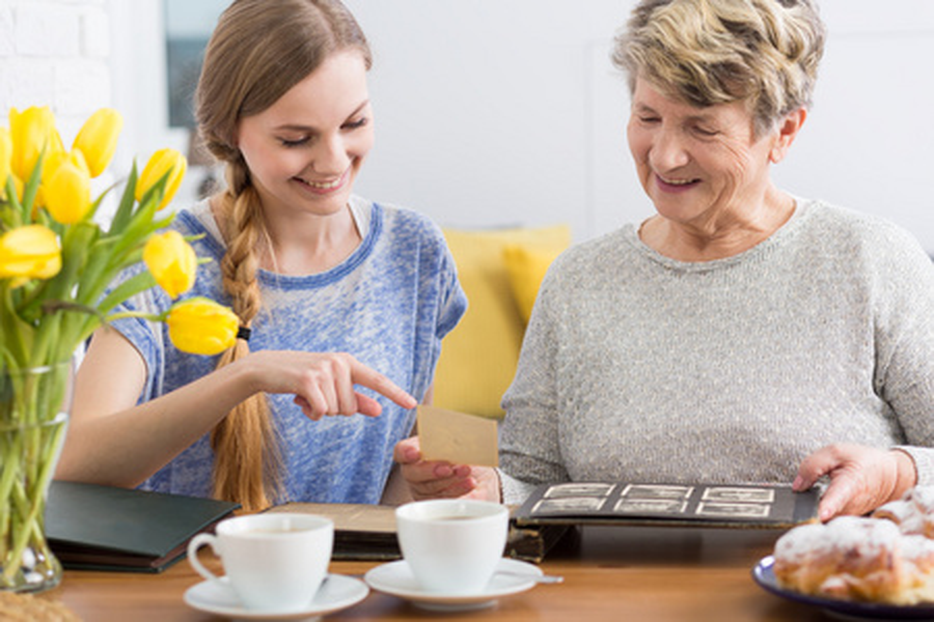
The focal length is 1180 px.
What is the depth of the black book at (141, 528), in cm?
120.8
